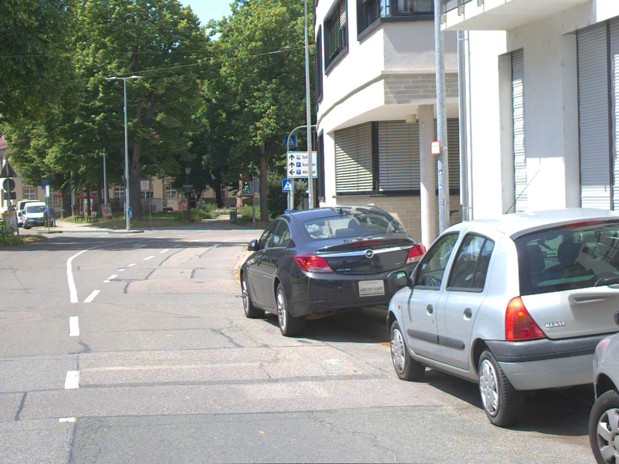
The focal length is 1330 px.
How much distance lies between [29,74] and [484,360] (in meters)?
45.5

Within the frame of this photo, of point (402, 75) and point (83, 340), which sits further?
point (402, 75)

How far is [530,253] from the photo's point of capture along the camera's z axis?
29.3 ft

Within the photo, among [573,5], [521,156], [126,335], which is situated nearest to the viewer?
[573,5]

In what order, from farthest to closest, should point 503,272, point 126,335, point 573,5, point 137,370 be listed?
point 126,335 → point 573,5 → point 137,370 → point 503,272

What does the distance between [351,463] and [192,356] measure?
6.01m

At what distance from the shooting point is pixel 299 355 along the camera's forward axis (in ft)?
45.8

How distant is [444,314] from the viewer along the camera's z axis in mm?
10244

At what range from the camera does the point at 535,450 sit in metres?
8.66

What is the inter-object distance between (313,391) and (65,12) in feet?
145

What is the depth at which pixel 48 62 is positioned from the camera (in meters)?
51.6

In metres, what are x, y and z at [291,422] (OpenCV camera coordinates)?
(-0.13, 1.41, 9.90)

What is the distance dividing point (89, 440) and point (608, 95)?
29.3 feet

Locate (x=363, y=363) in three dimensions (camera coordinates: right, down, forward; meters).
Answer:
(0.54, 1.32, 13.33)

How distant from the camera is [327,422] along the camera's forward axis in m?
9.76

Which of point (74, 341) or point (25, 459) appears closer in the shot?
point (25, 459)

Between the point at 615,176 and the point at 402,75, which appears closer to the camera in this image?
the point at 615,176

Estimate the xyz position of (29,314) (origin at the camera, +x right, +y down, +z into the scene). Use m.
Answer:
(-4.23, 1.24, 20.08)

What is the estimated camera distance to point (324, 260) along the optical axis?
1511 centimetres

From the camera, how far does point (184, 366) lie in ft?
43.2

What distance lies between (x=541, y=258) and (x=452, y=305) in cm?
125

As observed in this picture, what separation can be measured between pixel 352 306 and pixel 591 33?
432cm

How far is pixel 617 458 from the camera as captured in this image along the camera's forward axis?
720 cm
